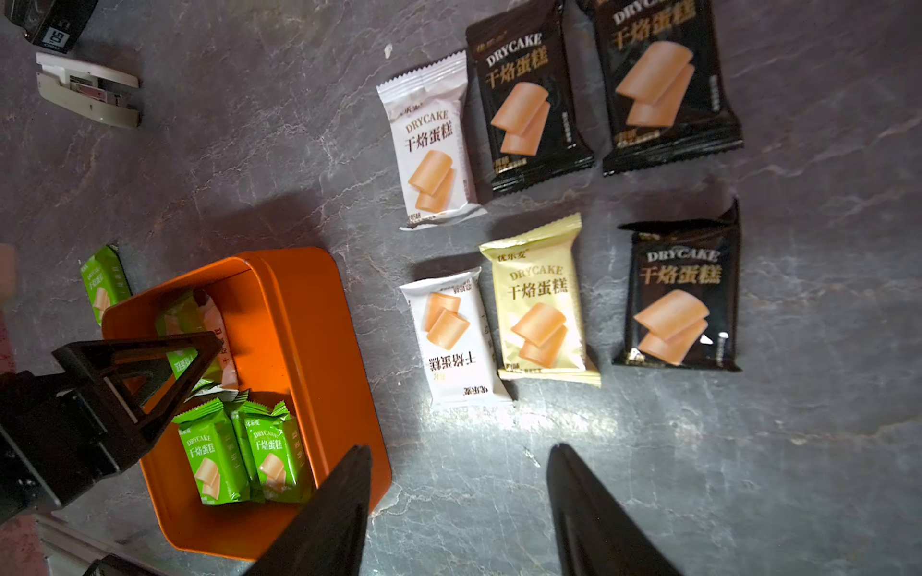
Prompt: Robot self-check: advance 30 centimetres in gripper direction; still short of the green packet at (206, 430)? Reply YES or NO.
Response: NO

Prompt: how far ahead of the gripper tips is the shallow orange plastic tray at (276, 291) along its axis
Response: Around 10.5 centimetres forward.

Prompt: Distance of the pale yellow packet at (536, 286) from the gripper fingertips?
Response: Something like 10.2 centimetres.

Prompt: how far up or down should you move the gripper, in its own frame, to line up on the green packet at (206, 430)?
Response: It's 13.4 centimetres down.

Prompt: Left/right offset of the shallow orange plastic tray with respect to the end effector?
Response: Approximately 10.6 centimetres to the left.

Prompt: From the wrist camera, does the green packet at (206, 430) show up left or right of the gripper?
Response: The answer is left.

